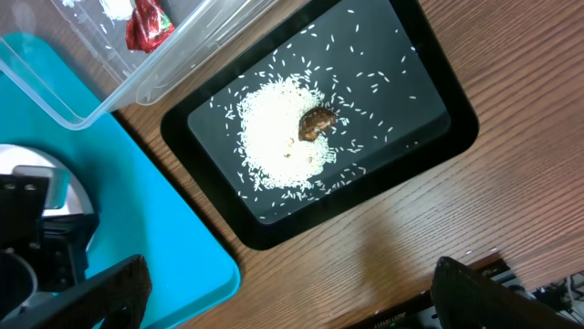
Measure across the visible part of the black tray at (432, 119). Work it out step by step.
Actual size ≈ 28.1 cm
Opposite edges: (193, 176), (440, 49)
Apparent size = √((440 − 193)² + (176 − 49)²) = 278 px
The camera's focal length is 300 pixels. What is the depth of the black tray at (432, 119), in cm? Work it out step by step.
Depth = focal length × actual size ÷ apparent size = 300 × 28.1 ÷ 278 = 30.3 cm
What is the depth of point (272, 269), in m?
0.398
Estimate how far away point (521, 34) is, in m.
0.266
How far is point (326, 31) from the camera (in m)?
0.288
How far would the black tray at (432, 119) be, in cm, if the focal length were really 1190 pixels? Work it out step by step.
Depth = focal length × actual size ÷ apparent size = 1190 × 28.1 ÷ 278 = 120.3 cm
